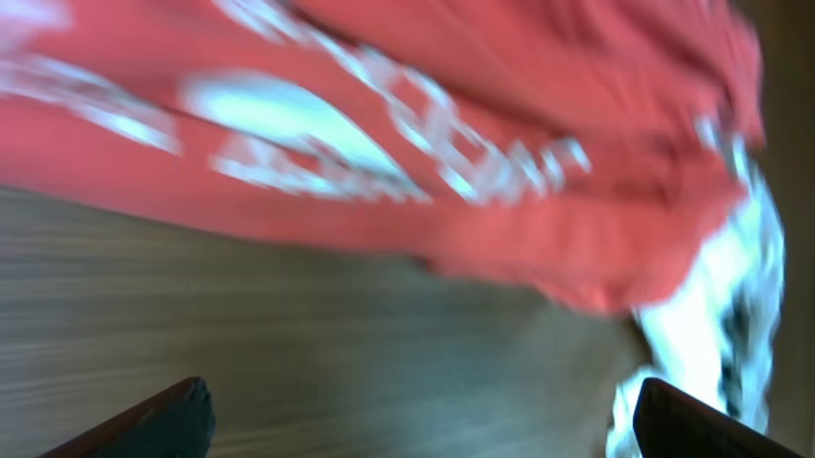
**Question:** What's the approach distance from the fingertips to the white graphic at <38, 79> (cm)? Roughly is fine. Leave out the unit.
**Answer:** 8

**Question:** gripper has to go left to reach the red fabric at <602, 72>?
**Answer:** No

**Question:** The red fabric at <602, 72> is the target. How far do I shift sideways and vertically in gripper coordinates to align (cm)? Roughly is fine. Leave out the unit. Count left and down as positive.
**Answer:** (-12, -5)

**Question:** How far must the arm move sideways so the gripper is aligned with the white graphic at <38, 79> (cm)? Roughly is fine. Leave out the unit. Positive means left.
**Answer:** 12

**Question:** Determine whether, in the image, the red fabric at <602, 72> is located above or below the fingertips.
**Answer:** Above

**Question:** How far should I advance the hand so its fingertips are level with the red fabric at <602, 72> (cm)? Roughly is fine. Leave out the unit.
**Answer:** 26

